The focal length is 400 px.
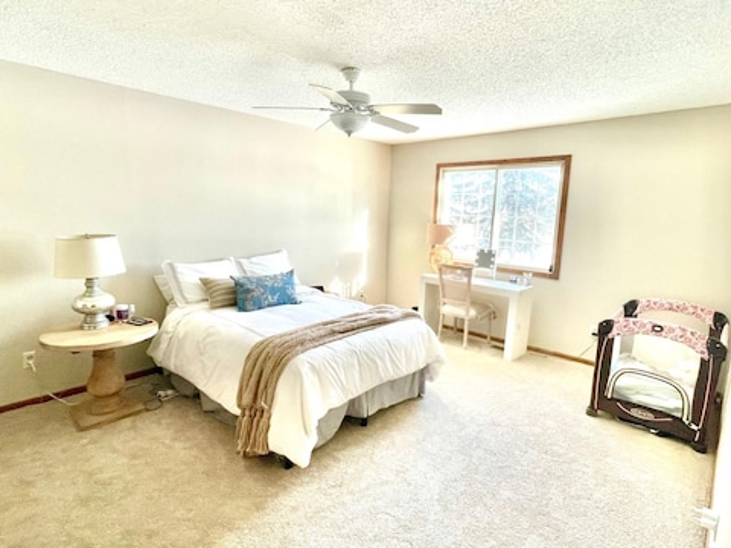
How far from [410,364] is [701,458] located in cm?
188

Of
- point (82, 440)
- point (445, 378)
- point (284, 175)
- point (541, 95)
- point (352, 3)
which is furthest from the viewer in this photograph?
point (284, 175)

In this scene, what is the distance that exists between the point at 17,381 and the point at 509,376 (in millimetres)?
3925

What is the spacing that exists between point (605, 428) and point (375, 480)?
5.73 ft

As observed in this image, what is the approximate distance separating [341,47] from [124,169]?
2.11 meters

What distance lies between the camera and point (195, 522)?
1.92 m

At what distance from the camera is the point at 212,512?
1986 mm

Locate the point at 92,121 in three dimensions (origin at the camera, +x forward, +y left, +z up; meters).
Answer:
(3.05, 2.07, 1.16)

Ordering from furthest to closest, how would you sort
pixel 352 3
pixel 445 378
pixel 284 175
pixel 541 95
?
pixel 284 175, pixel 445 378, pixel 541 95, pixel 352 3

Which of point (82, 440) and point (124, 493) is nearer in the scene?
point (124, 493)

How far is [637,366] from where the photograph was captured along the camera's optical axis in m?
3.25

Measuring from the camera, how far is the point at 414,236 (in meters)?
5.42

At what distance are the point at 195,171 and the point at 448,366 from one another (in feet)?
9.84

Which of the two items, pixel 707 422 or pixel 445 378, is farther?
pixel 445 378

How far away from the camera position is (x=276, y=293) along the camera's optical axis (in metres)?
3.48

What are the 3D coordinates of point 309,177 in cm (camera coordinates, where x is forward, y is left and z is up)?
(463, 64, 111)

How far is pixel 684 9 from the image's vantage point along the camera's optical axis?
5.80 ft

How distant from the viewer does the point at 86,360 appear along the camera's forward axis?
3.21 meters

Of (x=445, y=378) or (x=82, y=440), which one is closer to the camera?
(x=82, y=440)

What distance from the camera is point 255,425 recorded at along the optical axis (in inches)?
91.7

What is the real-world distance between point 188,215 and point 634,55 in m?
3.50

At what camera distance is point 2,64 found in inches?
104

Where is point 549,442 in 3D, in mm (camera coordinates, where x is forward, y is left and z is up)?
(2683, -1215, -1116)
